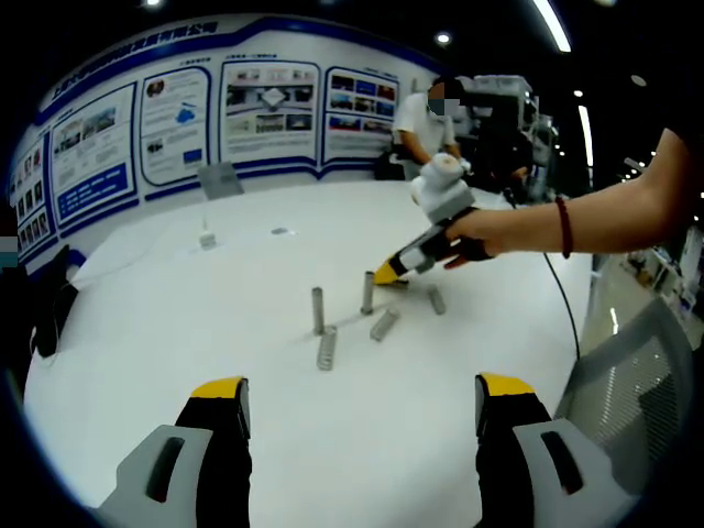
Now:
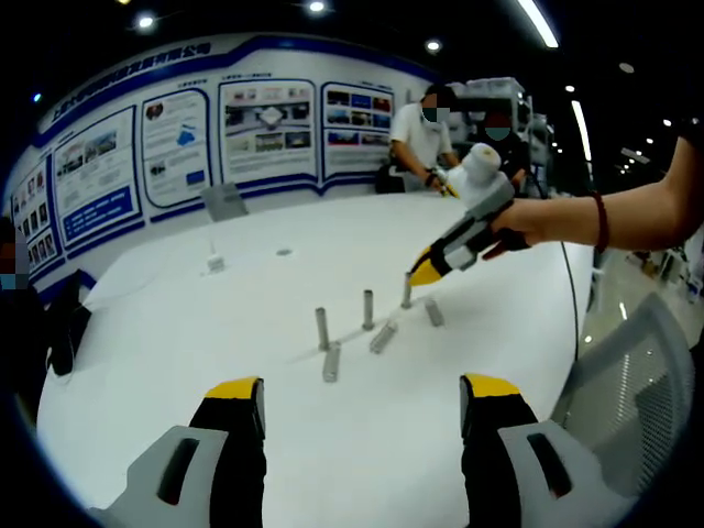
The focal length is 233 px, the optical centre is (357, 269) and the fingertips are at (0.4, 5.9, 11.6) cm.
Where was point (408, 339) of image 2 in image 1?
[410, 327]
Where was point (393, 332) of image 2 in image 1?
[394, 319]
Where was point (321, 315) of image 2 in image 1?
[318, 295]
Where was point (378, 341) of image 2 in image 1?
[380, 327]
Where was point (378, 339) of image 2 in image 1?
[380, 325]
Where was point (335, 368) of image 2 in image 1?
[331, 355]
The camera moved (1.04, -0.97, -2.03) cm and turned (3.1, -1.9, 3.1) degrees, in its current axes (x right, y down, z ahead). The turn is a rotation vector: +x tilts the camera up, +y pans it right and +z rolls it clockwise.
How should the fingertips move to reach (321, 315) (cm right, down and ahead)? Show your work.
In image 1: (318, 295)
Lens distortion: small
Without the rotation = (318, 295) rotated by (-3.1, 1.9, -3.1) degrees = (327, 310)
Parallax in x = 327 − 321 = 6 px, too small to triangulate
Estimated depth ≈ 25.7 cm
Right of the camera = (x − centre x) × depth / focal length = (321 − 357) × 25.7 / 233 = -4.0 cm
Down from the camera = (y − centre y) × depth / focal length = (315 − 269) × 25.7 / 233 = 5.1 cm
From the fingertips = (right, down, depth) − fingertips = (-4.0, 5.1, 25.7) − (0.4, 5.9, 11.6) = (-4.4, -0.8, 14.1) cm
Would the fingertips close on that exact spot? no
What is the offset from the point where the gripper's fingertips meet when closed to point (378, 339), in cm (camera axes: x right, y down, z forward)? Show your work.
In image 1: (380, 325)
Lens distortion: too large to triangulate
Estimated depth ≈ 28.2 cm
Right of the camera ≈ 2.6 cm
Down from the camera ≈ 8.7 cm
From the fingertips = (right, down, depth) − fingertips = (2.6, 8.7, 28.2) − (0.4, 5.9, 11.6) = (2.2, 2.8, 16.6) cm
Would the fingertips close on that exact spot? no
